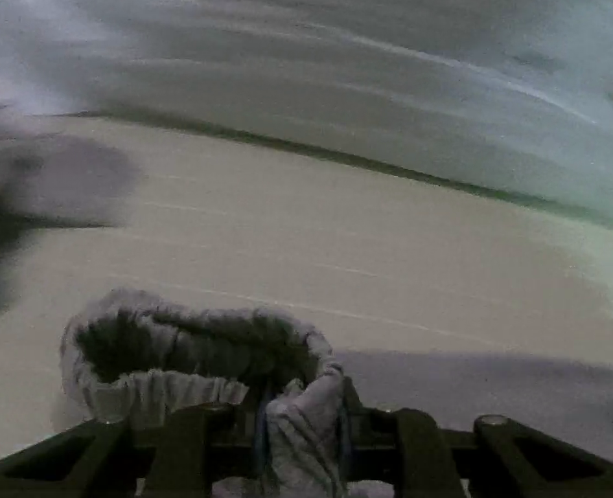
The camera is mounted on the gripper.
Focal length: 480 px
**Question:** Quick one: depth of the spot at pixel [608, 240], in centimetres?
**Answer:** The spot at pixel [608, 240] sits about 46.1 centimetres away.

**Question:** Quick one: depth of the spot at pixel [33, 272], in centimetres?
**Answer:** The spot at pixel [33, 272] sits about 33.3 centimetres away.

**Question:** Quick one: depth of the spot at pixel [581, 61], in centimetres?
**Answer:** The spot at pixel [581, 61] sits about 36.0 centimetres away.

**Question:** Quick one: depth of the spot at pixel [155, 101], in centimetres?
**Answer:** The spot at pixel [155, 101] sits about 49.2 centimetres away.

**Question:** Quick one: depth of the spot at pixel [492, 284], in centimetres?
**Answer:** The spot at pixel [492, 284] sits about 38.2 centimetres away.

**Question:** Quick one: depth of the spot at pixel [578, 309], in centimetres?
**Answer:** The spot at pixel [578, 309] sits about 37.0 centimetres away.

